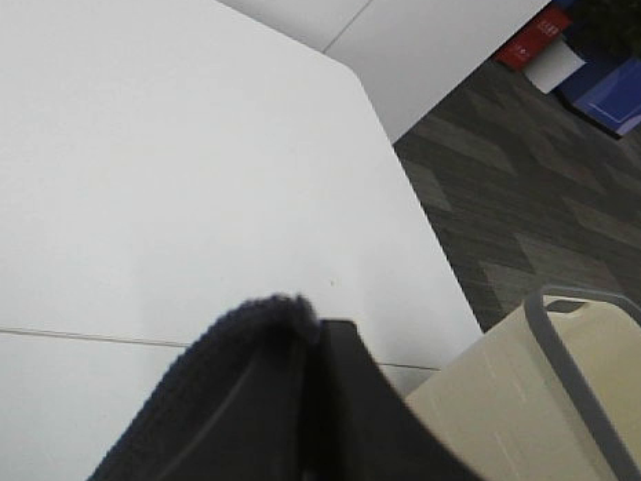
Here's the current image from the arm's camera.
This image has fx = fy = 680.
- the blue planter at x=640, y=84 depth estimate: 18.8 ft
- the spot at x=465, y=208 depth estimate: 10.3 ft
- the spot at x=633, y=414 depth estimate: 2.4 ft
